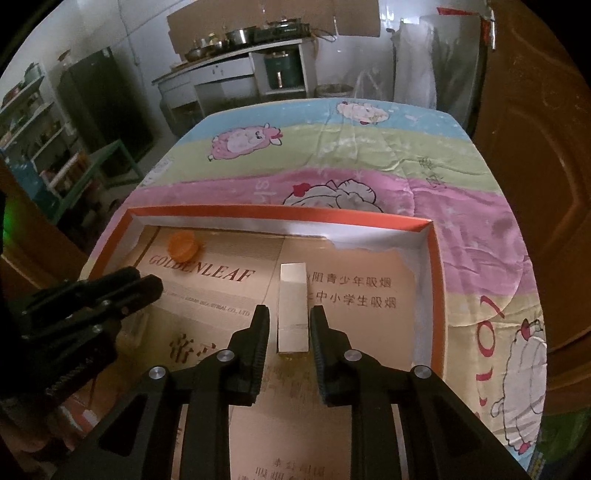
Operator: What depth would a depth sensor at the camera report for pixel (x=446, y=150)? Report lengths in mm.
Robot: 233
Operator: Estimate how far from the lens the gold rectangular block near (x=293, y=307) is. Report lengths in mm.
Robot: 131
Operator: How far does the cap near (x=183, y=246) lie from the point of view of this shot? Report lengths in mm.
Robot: 187
